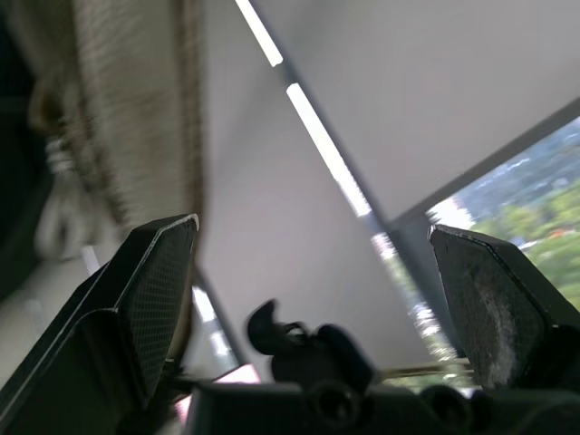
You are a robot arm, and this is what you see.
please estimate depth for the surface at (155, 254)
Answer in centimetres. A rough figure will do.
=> 8 centimetres
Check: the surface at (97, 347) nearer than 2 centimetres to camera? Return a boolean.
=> false
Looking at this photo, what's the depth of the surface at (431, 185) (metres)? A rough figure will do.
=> 0.96 metres
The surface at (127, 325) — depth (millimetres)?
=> 63 millimetres
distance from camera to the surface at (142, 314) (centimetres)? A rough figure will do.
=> 7 centimetres
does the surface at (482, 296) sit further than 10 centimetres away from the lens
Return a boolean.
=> false
